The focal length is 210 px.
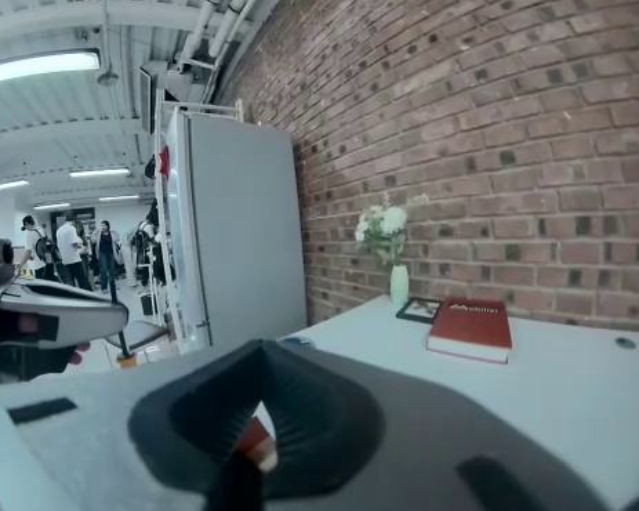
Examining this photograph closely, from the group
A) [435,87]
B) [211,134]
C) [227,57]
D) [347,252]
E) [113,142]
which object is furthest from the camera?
[113,142]

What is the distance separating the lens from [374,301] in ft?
2.383

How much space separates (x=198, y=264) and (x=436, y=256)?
790 mm

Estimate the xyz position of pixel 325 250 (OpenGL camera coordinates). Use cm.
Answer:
(2.6, 2.2, -98.2)

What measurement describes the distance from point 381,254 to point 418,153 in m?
0.337

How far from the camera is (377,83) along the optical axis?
0.631 m

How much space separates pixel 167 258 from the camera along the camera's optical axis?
3.167ft

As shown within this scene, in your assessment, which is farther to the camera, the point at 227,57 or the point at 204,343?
the point at 227,57

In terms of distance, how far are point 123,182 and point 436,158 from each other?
4.313 metres

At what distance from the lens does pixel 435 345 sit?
408mm

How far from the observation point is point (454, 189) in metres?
0.562

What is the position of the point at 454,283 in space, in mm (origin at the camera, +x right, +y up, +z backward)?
(406, -86, -605)

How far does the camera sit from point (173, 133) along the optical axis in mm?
595

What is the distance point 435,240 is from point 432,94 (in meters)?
0.440

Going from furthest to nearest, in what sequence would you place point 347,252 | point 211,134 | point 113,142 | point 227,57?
1. point 113,142
2. point 227,57
3. point 347,252
4. point 211,134

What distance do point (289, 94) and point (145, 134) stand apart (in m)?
2.861

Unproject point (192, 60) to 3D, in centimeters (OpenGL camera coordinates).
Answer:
(-93.9, 162.5, -109.0)

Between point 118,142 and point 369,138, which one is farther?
point 118,142

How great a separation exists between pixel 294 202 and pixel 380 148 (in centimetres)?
43.7

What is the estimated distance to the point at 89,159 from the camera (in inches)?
79.70

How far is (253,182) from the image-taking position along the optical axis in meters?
0.792

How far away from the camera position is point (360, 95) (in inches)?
27.12

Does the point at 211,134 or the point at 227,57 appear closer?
the point at 211,134
